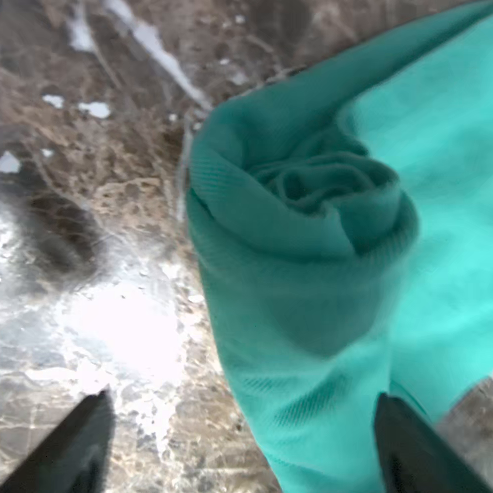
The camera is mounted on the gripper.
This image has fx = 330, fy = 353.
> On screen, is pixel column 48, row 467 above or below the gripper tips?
Below
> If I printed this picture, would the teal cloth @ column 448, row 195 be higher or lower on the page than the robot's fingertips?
Higher
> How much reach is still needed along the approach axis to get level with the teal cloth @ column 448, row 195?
About 85 mm
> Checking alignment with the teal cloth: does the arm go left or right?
Right
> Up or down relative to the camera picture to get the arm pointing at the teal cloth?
Up
